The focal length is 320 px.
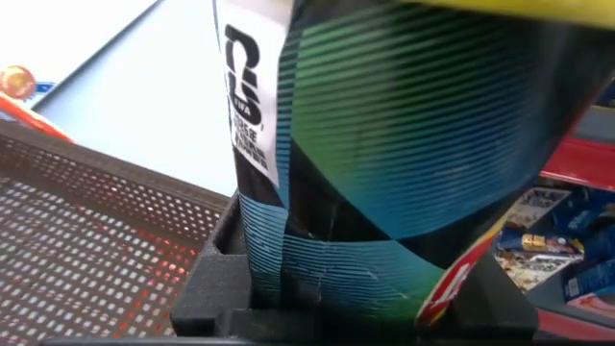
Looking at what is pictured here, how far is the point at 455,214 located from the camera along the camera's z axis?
0.049 meters

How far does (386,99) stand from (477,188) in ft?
0.066

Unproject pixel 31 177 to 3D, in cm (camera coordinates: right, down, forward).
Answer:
(-33.8, 0.1, 38.0)

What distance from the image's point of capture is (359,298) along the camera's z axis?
61 mm

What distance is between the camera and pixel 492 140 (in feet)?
0.136

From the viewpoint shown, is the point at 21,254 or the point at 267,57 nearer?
the point at 267,57

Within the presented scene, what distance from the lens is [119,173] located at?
0.332 meters

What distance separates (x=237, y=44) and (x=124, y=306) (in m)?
0.360

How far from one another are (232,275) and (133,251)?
331mm

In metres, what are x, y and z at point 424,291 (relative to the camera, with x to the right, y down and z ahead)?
(0.022, 0.022, 0.060)

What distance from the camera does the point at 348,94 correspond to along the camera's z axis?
0.040 meters

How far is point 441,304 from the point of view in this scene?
0.215 ft

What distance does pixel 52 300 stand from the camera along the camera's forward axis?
0.319m

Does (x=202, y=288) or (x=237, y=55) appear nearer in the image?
(x=237, y=55)

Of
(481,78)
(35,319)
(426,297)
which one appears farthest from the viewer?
(35,319)

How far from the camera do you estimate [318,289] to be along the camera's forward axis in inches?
2.46

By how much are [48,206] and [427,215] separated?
45.9cm

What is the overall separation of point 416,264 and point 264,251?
0.029 meters

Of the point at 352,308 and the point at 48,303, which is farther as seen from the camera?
the point at 48,303

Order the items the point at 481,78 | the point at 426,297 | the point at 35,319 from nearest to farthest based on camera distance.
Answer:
the point at 481,78
the point at 426,297
the point at 35,319

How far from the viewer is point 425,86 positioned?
0.037 m

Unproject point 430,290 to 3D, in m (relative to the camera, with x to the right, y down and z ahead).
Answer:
(0.023, 0.022, 0.061)

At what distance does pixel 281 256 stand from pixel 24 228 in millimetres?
433
